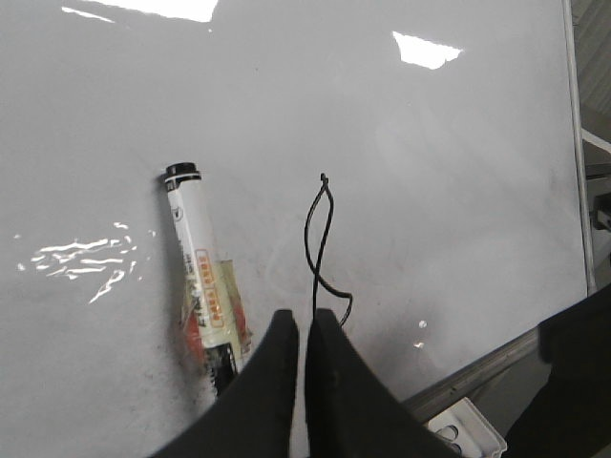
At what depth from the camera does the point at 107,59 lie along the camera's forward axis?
0.192m

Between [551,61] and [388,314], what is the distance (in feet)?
1.234

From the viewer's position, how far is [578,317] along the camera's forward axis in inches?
7.11

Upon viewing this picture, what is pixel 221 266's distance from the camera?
211 millimetres

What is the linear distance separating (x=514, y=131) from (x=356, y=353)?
421mm

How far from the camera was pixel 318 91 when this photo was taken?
275 millimetres

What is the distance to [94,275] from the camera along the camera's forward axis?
7.42 inches

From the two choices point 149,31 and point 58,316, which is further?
point 149,31

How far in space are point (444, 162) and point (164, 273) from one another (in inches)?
9.57

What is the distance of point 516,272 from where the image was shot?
0.447m

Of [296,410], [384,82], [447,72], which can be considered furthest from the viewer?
[447,72]

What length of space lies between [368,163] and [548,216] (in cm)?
29.5

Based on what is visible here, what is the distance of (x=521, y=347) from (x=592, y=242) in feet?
0.761

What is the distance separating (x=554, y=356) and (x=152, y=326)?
164mm

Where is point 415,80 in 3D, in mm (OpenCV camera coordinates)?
(80, -95, 345)

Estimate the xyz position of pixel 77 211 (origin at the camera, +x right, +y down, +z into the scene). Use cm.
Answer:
(-8.9, 0.1, 18.5)

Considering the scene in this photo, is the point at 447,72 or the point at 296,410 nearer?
the point at 296,410

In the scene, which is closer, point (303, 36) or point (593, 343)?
point (593, 343)

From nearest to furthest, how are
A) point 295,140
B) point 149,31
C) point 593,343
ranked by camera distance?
point 593,343 < point 149,31 < point 295,140

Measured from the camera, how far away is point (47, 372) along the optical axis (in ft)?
0.580

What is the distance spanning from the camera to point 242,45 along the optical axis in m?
0.238

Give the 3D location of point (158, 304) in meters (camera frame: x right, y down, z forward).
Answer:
(-0.064, 0.042, 0.207)

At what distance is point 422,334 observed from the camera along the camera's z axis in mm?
341
